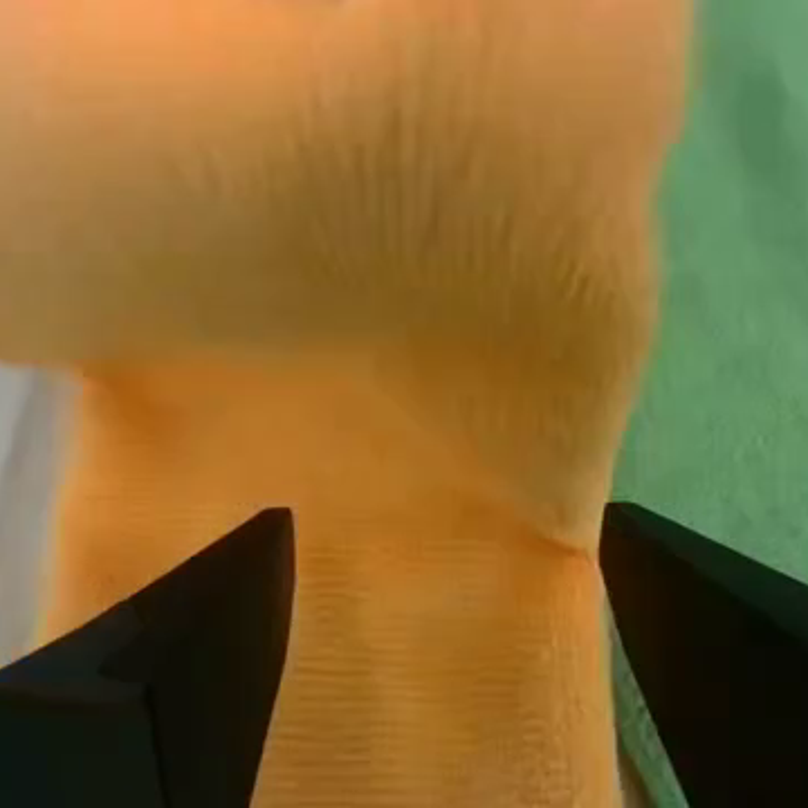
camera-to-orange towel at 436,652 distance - 12 centimetres
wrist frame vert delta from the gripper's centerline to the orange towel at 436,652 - 3 centimetres down
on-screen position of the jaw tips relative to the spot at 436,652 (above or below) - above
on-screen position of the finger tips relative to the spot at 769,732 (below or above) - above
